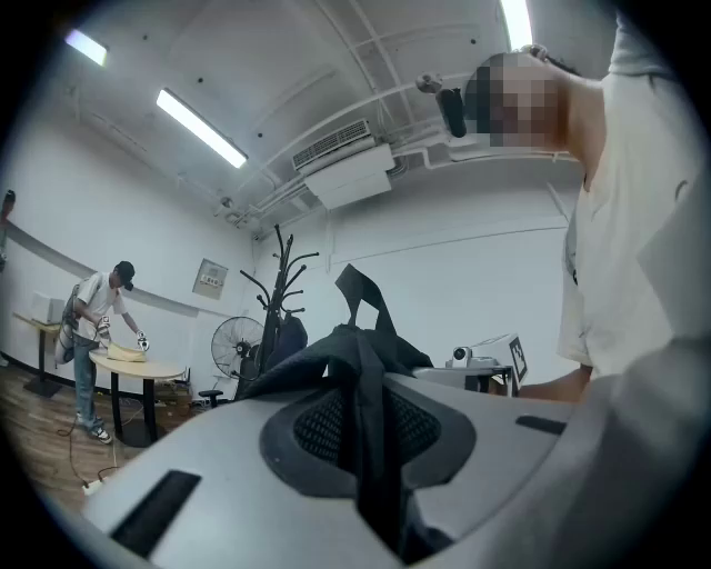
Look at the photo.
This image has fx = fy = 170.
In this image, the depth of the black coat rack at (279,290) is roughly 728 mm.
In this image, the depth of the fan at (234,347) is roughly 1689 mm.
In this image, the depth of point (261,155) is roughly 1678 mm.
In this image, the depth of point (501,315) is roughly 1027 mm.
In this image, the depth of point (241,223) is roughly 2564 mm.
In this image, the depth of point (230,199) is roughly 1865 mm.
